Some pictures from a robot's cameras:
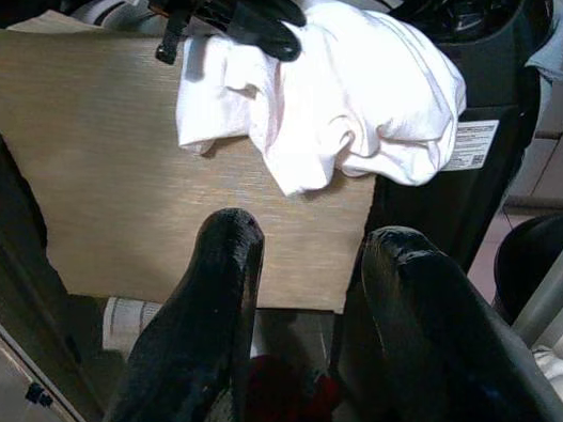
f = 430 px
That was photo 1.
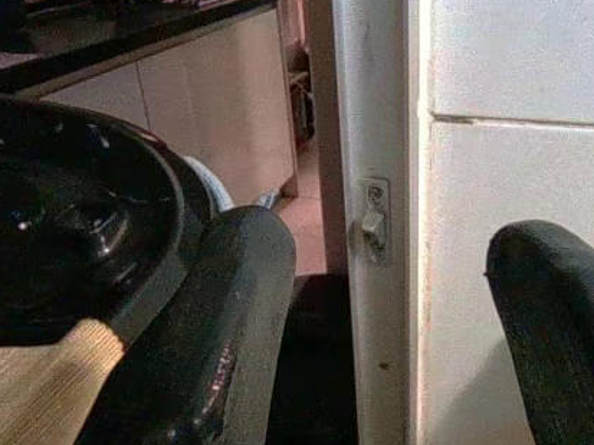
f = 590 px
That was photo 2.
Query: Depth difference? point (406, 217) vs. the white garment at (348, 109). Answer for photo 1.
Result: 0.099 m
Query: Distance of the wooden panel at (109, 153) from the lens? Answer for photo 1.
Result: 0.350 m
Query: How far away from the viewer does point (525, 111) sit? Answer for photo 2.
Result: 0.292 m
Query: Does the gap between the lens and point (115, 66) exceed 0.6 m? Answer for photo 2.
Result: yes
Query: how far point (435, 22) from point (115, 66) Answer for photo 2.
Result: 0.966 m
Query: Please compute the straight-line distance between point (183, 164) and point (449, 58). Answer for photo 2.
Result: 0.145 m
